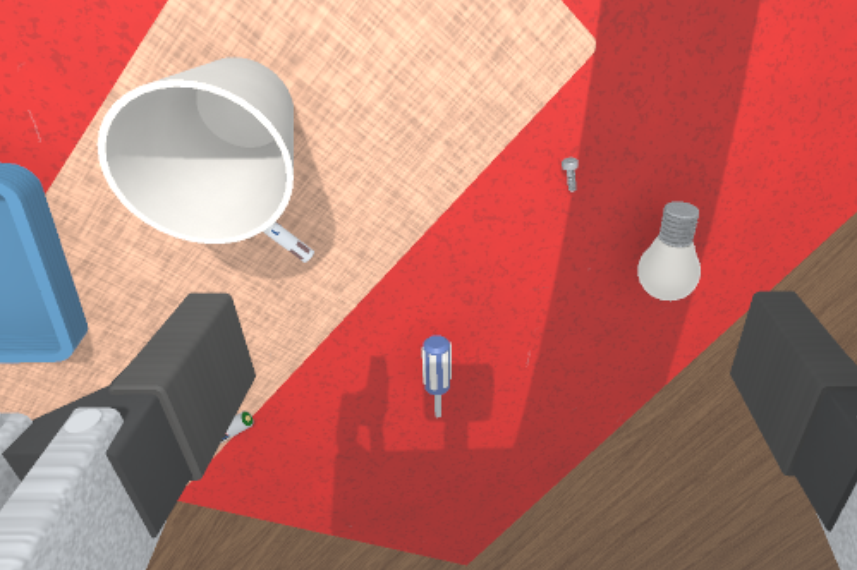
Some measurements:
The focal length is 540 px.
**whats the distance gripper tips -> the cup**
About 0.269 m.

**How far is the screwdriver at (437, 368) from where the fingertips are?**
The screwdriver at (437, 368) is 0.334 m away.

**Distance, please: fingertips to the battery at (289, 242).**
The fingertips are 0.291 m from the battery at (289, 242).

